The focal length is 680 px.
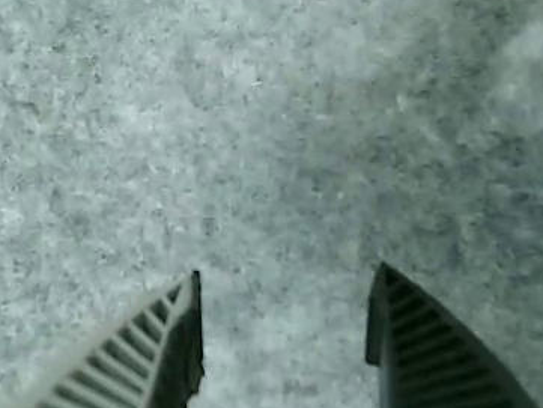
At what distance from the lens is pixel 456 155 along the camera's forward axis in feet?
0.480

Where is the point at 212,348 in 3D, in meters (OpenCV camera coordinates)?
(-0.013, 0.032, 0.152)

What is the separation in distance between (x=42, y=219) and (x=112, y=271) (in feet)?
0.065

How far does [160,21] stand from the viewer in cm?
15.1

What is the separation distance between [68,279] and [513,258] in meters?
0.097

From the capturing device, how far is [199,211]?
151mm

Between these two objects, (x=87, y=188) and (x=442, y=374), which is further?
(x=87, y=188)

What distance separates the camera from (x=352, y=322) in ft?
0.489

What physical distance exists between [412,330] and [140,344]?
4.2cm

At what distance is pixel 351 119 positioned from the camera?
0.148 metres

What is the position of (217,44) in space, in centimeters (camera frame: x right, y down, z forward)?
(-1.2, -3.5, 15.0)

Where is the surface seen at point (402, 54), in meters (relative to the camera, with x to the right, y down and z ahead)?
(0.028, -0.032, 0.147)

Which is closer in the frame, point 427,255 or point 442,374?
point 442,374

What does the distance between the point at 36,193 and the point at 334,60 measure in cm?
7.3

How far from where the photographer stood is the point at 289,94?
0.149 metres

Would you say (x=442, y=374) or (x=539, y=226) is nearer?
(x=442, y=374)

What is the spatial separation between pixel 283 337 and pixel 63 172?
0.202ft

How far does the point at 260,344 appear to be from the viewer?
0.495ft

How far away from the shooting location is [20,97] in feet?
0.507

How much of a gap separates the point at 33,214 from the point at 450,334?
0.097 meters

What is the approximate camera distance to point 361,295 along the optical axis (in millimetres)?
149
